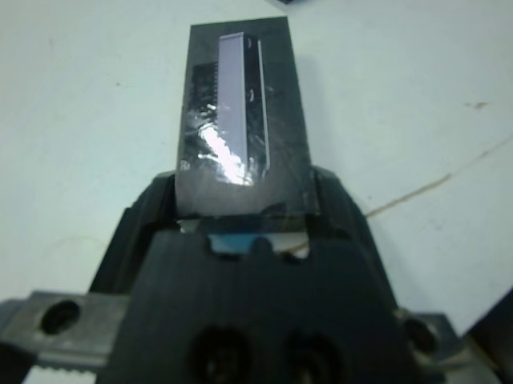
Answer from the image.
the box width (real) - 2.1 in
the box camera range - 3.7 in
